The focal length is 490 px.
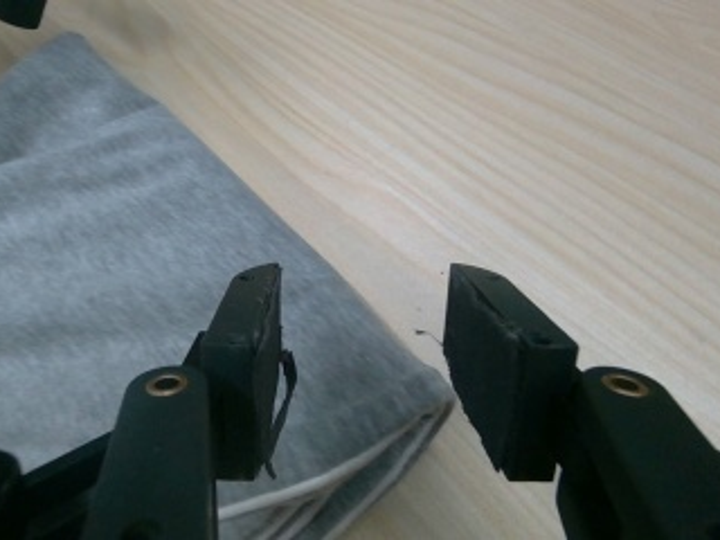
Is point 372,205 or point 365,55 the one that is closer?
point 372,205

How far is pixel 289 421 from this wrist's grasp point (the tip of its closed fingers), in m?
0.032

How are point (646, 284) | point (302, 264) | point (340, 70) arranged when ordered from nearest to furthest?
point (302, 264), point (646, 284), point (340, 70)

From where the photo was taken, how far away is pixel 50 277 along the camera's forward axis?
14.8 centimetres

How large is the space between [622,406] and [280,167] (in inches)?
6.43

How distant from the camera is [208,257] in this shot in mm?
152

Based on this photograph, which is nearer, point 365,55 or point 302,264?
point 302,264

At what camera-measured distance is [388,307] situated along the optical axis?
0.555 ft

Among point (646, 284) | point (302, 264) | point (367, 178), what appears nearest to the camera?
point (302, 264)

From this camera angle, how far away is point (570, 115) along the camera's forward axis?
21.1cm

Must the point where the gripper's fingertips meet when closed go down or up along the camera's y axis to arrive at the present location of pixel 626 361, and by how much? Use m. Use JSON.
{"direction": "down", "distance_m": 0.022}

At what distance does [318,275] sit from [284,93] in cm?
12.0

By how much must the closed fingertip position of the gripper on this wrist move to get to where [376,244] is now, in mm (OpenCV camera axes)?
(6, -16, 69)

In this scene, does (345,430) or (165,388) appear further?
(345,430)

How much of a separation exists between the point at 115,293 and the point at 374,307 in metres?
0.083

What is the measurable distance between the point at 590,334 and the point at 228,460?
0.134 meters

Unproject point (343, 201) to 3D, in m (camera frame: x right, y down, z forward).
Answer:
(-0.007, -0.027, 0.192)

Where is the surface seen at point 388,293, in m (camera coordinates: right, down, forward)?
(0.009, 0.008, 0.172)

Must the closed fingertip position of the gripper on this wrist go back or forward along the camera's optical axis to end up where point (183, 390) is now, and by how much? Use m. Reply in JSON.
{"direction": "back", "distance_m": 0.051}

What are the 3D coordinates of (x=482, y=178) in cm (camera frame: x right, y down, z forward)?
(4.8, -3.6, 19.6)

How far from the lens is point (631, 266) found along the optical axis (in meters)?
0.176

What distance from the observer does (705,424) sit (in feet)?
0.493

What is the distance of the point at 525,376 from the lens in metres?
0.071

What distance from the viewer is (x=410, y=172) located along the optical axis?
7.80 inches

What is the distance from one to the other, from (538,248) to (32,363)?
0.542ft

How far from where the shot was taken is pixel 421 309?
0.169m

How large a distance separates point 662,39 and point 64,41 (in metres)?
0.267
